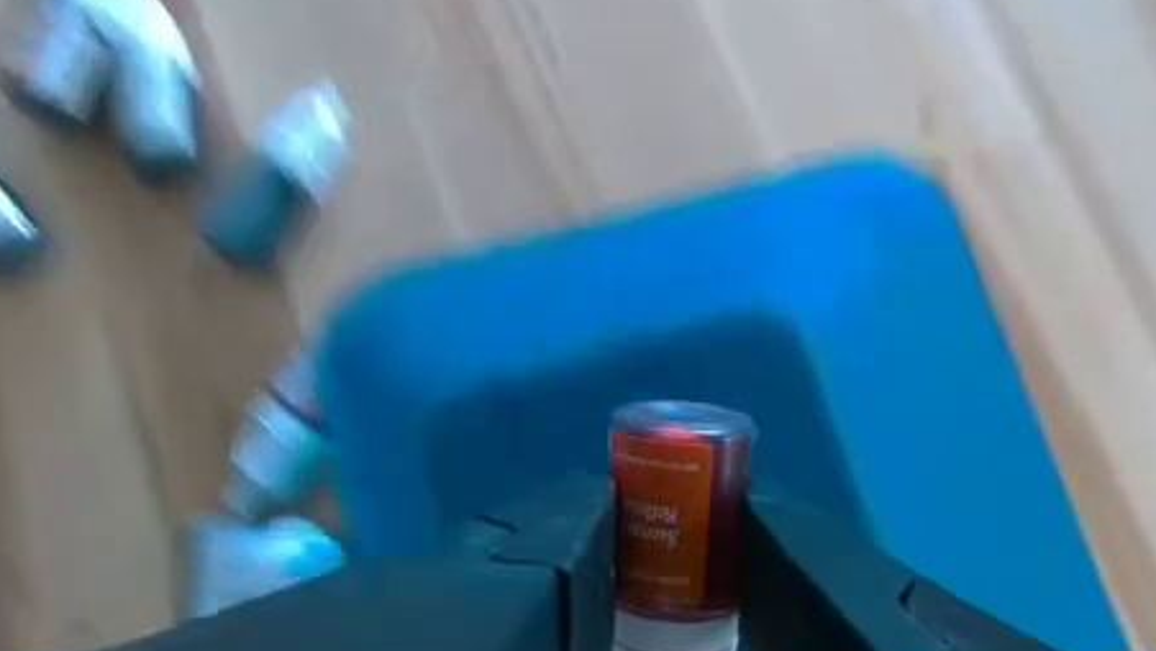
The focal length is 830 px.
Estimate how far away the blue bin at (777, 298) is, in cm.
15.7
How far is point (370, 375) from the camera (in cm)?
14.6
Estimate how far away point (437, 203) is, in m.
0.220
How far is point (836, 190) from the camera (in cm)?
16.3
